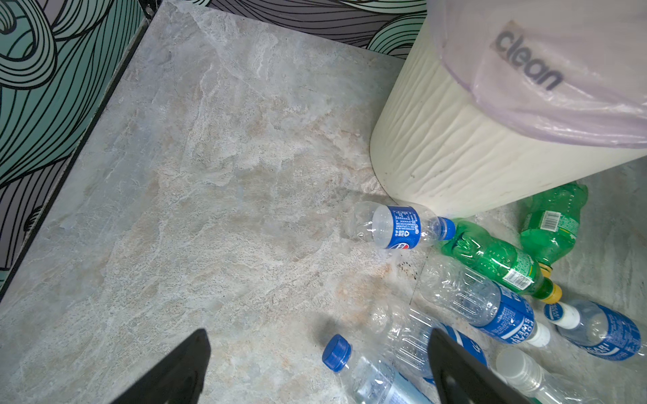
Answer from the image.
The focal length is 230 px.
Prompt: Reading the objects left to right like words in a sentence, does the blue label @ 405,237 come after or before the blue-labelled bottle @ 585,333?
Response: before

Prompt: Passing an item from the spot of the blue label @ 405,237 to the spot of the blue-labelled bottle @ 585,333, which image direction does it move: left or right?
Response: right

